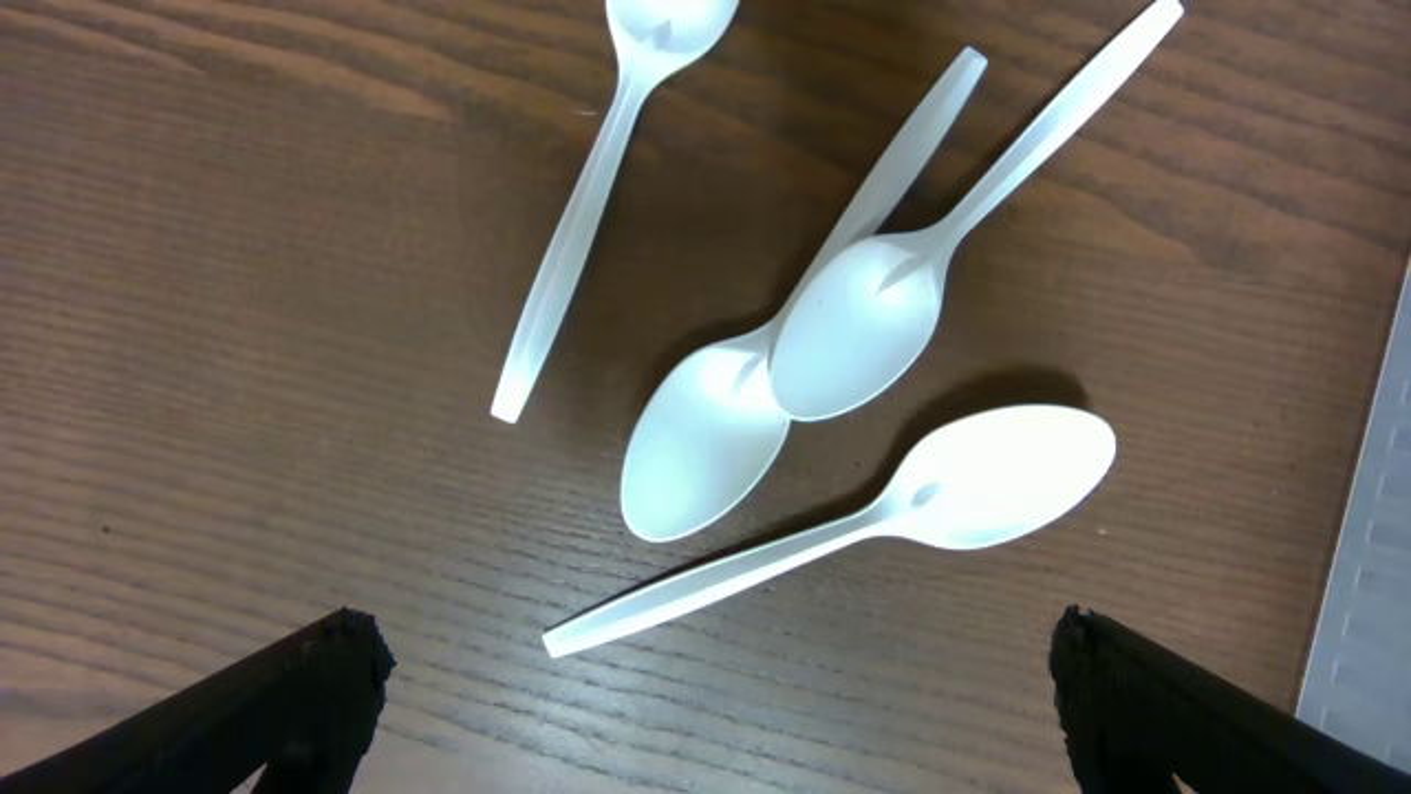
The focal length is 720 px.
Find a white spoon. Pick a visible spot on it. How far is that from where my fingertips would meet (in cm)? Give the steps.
Where the fingertips would meet: at (704, 652), depth ≈ 9.5 cm
White spoon: at (1002, 470), depth ≈ 19.6 cm
Ahead = object depth − fingertip depth = 19.6 − 9.5 = 10.1 cm
Right of the fingertips ≈ 8.1 cm
Down from the fingertips ≈ -1.4 cm
Straight-line distance = √(ahead² + right² + down²) = √(10.1² + 8.1² + (-1.4)²) = 13.0 cm
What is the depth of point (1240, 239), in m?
0.21
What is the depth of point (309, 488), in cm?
20.6
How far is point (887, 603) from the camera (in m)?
0.21
